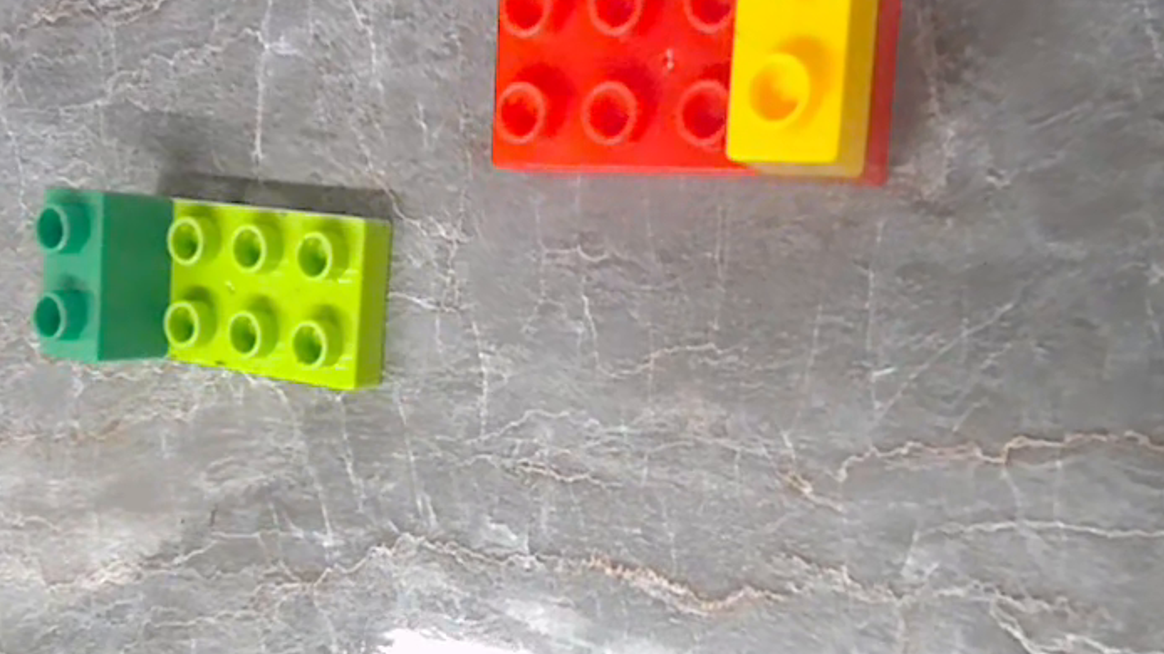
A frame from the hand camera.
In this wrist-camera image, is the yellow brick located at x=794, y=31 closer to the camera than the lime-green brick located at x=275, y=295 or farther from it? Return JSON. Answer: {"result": "closer"}
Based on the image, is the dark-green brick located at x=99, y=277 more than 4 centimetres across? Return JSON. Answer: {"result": false}
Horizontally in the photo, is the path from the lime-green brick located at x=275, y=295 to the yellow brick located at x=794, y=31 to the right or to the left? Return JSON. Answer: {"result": "right"}
